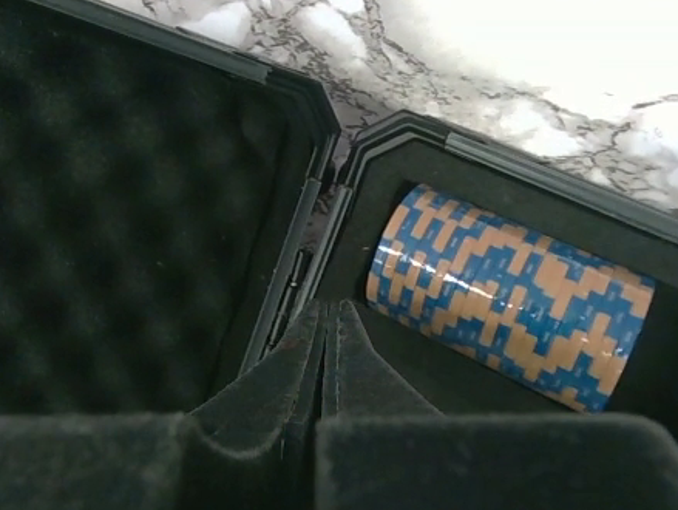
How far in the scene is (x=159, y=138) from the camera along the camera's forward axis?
18.1 centimetres

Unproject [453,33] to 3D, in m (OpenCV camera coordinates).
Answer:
(0.041, -0.080, 0.214)

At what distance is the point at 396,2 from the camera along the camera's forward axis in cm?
22.1

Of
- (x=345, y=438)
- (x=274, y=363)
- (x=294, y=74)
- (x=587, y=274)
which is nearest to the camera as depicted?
(x=345, y=438)

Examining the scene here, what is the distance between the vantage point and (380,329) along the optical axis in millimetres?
181

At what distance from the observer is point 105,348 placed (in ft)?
0.655

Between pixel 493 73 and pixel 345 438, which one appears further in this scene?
pixel 493 73

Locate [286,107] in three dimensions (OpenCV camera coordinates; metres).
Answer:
(-0.015, -0.044, 0.178)

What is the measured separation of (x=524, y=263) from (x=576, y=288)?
1.4 centimetres

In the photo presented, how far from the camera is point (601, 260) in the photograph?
152 mm

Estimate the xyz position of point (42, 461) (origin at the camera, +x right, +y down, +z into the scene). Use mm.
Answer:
(-16, 11, 33)

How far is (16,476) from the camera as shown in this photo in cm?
3.2

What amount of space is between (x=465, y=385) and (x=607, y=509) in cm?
14.6

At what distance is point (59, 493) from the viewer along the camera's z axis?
0.103 feet

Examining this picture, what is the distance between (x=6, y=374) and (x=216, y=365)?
6.5 centimetres

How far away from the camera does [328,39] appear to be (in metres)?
0.234

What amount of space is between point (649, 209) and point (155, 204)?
14.2cm

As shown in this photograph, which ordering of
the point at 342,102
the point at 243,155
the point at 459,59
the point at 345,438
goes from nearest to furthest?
the point at 345,438 < the point at 243,155 < the point at 459,59 < the point at 342,102

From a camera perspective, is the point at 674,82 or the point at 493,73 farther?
the point at 493,73

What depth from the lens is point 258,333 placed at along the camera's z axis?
196 mm

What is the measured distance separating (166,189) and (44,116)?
0.039 metres

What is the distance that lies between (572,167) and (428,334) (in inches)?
3.24

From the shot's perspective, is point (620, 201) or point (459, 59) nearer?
point (620, 201)
